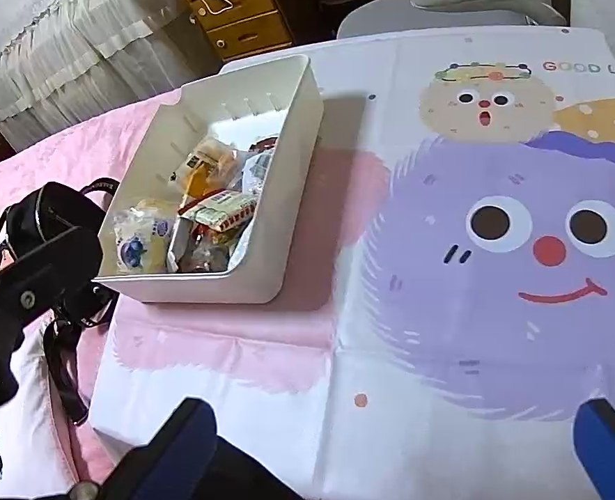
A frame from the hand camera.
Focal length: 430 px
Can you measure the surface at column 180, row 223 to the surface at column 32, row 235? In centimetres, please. My estimate is 42 cm.
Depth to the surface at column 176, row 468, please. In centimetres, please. The surface at column 176, row 468 sits about 10 cm away.
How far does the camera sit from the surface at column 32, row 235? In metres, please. Approximately 0.67 m.
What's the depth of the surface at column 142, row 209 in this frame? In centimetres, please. 51 cm.
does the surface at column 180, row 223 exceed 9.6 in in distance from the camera Yes.
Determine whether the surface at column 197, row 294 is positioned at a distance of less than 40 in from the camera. Yes.
